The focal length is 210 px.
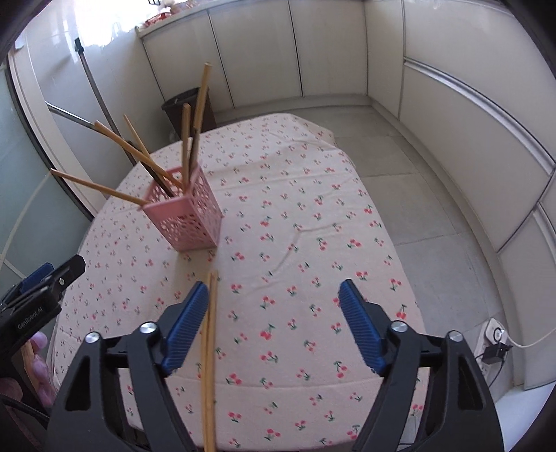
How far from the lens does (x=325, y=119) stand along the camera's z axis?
102.3cm

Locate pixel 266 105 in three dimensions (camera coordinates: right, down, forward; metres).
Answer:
(-0.047, -0.726, 1.099)

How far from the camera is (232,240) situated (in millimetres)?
296

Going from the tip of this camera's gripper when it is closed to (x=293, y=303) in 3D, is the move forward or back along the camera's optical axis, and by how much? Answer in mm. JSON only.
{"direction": "forward", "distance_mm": 100}

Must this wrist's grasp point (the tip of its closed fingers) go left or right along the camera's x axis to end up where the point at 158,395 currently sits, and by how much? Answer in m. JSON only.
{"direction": "left", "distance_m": 0.033}

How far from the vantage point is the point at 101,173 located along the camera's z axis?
572 millimetres

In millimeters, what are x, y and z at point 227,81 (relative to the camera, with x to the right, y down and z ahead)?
(-257, -817, 953)

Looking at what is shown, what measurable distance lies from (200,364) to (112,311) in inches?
7.20

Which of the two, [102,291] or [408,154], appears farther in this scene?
[408,154]

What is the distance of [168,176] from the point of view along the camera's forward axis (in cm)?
26.1

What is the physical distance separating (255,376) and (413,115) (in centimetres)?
98.0

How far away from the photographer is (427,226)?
53.9 cm

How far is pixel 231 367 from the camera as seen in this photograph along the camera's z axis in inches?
7.56

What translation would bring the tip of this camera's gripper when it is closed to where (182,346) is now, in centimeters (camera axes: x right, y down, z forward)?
(-3.8, 1.1, -5.7)

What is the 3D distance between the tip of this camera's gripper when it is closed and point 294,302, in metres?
0.112

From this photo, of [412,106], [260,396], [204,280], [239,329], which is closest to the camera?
[260,396]

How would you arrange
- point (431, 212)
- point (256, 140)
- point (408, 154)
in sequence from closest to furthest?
point (256, 140)
point (431, 212)
point (408, 154)

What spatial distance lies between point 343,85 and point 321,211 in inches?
43.73

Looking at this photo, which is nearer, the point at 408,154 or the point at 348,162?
the point at 348,162

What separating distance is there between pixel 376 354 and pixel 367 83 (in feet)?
4.503

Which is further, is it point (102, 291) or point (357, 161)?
point (357, 161)

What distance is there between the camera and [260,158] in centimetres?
38.9

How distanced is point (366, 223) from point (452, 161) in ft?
1.861

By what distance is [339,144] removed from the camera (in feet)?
2.808

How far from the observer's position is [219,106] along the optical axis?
1.077 m

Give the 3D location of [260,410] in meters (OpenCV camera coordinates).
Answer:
(-0.014, 0.182, 0.159)

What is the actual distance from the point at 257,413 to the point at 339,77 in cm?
136.4
